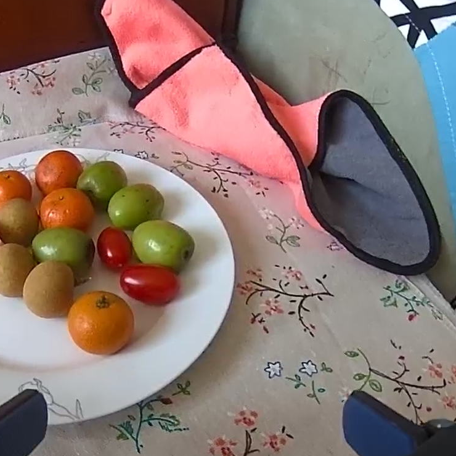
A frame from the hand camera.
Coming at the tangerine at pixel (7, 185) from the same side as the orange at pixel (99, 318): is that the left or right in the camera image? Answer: Right.
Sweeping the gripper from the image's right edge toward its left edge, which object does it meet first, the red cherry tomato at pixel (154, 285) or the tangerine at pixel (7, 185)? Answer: The red cherry tomato.
